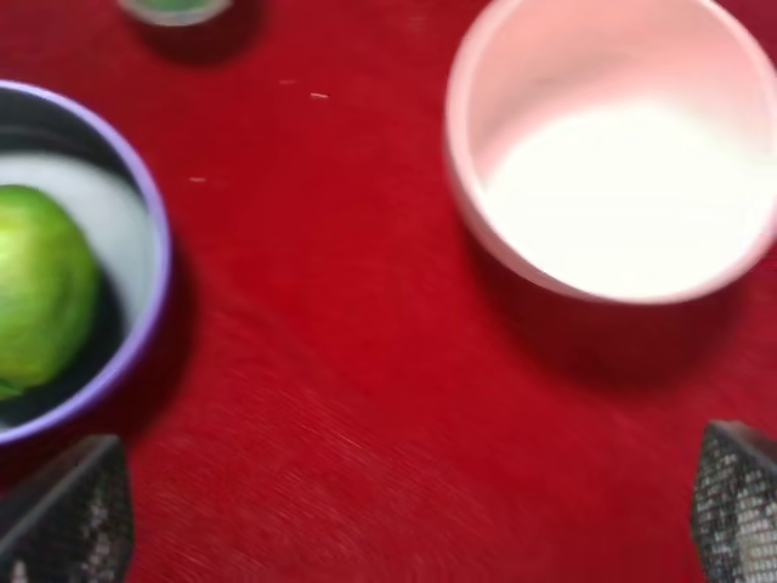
The pale pink bowl at <529, 54> closer than 20 cm to the fingertips? Yes or no? no
Compute the distance between the fingertips and the lime at <50, 273>. Answer in cm. The lime at <50, 273> lies roughly 19.5 cm from the fingertips.
